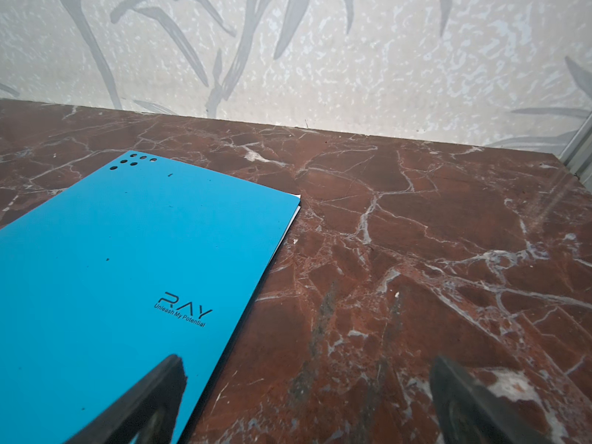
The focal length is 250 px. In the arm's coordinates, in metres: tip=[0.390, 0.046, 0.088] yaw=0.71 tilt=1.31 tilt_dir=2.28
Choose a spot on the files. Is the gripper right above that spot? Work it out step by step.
Files: at (293, 208)
Spot straight below the gripper: (300, 422)
Gap right in the picture ≈ -0.008 m
Gap up in the picture ≈ 0.178 m
Picture right, in the arm's axes = (cos(yaw), sin(yaw)) = (cos(0.71), sin(0.71)) = (0.758, 0.652)
Picture up, in the arm's axes = (-sin(yaw), cos(yaw)) = (-0.652, 0.758)
Move = gap right × picture right + gap up × picture up = -0.008 × (0.758, 0.652) + 0.178 × (-0.652, 0.758) = (-0.122, 0.130) m
Target = tip + move = (0.390, 0.046) + (-0.122, 0.130) = (0.268, 0.176) m
Length of the move = √((-0.122)² + 0.130²) = 0.178 m
Lined up (within 0.02 m)? 0.178 ≥ 0.02, so no
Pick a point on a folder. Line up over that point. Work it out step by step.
Folder: at (92, 269)
Spot straight below the gripper: (300, 422)
Gap right in the picture ≈ -0.178 m
Gap up in the picture ≈ 0.101 m
Picture right, in the arm's axes = (cos(yaw), sin(yaw)) = (cos(0.71), sin(0.71)) = (0.758, 0.652)
Picture up, in the arm's axes = (-sin(yaw), cos(yaw)) = (-0.652, 0.758)
Move = gap right × picture right + gap up × picture up = -0.178 × (0.758, 0.652) + 0.101 × (-0.652, 0.758) = (-0.201, -0.039) m
Target = tip + move = (0.390, 0.046) + (-0.201, -0.039) = (0.189, 0.007) m
Length of the move = √((-0.201)² + (-0.039)²) = 0.205 m
Lined up already (within 0.02 m)? 0.205 ≥ 0.02, so no
